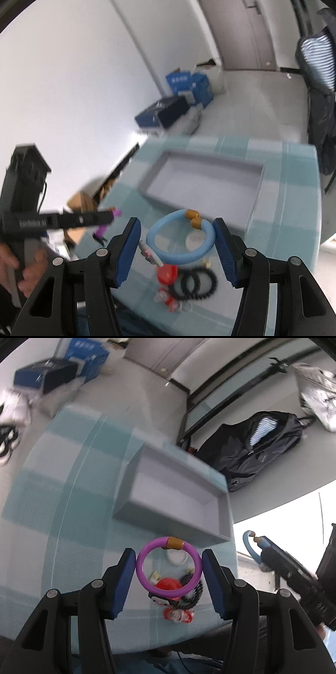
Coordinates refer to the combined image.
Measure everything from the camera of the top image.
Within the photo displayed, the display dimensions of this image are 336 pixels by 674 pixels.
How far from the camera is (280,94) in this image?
43.37 inches

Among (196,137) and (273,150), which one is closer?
(273,150)

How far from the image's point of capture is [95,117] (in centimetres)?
94.9

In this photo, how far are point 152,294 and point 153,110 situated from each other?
108.4 centimetres

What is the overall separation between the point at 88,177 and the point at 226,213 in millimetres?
998

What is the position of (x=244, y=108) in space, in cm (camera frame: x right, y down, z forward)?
(61.4, -49.4, 113.3)

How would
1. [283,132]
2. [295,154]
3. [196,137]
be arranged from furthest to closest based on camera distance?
[283,132] → [196,137] → [295,154]

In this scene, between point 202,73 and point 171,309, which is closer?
point 171,309

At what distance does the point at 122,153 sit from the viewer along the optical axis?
45.69 inches

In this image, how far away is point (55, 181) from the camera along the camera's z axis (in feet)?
2.68

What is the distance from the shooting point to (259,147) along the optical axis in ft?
0.88

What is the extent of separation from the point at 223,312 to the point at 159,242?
144 mm

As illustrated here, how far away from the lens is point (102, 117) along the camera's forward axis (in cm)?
98.4

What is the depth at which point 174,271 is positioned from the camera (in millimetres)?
175

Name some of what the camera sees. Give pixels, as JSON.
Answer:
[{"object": "light blue bangle", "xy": [170, 257]}]

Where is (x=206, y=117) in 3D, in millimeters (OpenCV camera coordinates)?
(309, -421, 1239)

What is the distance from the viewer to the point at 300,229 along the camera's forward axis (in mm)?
144

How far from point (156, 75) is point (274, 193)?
139.1 centimetres
